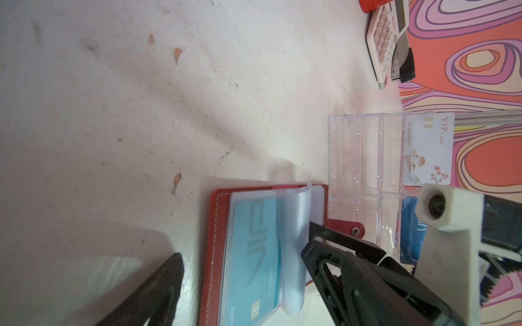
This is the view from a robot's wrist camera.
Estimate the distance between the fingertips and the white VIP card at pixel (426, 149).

The white VIP card at pixel (426, 149) is 10.6 inches away.

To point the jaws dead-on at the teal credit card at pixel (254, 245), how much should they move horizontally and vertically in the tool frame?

The in-plane displacement from the gripper axis to the teal credit card at pixel (254, 245) amounts to 0.2 inches to the left and 1.1 inches down.

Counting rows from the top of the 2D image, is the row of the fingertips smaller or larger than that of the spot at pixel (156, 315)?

The row number is smaller for the fingertips.

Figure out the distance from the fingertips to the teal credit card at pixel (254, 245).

1.8 inches, roughly.

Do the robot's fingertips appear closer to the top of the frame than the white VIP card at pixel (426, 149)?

No.

